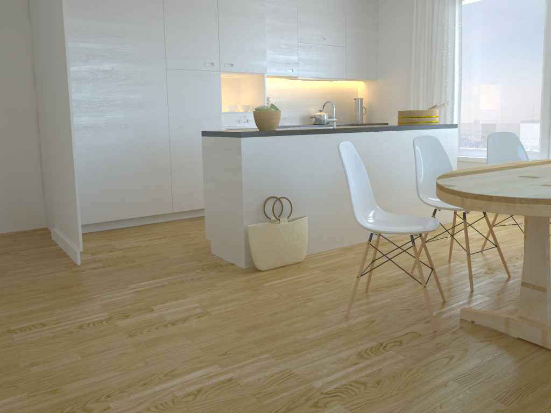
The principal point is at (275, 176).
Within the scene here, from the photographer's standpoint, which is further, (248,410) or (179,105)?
(179,105)

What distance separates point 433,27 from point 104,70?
3.85 metres

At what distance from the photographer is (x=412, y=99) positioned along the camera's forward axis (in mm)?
6147

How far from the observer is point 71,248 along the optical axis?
3.62 metres

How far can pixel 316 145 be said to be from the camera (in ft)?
11.7

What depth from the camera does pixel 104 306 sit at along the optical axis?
2.69 m

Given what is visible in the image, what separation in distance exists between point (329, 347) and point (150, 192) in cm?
305

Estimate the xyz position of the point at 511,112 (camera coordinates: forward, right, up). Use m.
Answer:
(5.25, 2.60, 0.71)

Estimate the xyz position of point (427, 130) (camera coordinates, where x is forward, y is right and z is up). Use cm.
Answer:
(430, 137, 41)

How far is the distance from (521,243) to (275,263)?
2.03 metres

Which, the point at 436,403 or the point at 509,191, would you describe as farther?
the point at 509,191

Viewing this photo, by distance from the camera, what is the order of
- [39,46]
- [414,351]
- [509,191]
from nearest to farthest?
1. [509,191]
2. [414,351]
3. [39,46]

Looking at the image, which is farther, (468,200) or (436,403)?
(468,200)

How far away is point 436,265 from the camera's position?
3.29m

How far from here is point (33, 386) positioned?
6.15 ft

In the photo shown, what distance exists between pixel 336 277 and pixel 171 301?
41.6 inches

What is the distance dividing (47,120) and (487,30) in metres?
4.71

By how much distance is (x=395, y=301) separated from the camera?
2660 mm

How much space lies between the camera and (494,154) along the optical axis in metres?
3.57

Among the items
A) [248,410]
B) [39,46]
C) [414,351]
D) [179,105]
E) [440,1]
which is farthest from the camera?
[440,1]

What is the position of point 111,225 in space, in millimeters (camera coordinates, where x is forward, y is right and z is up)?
(4635, -1600, -473)

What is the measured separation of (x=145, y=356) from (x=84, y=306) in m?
0.77

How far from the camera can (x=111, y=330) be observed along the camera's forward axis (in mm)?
2370
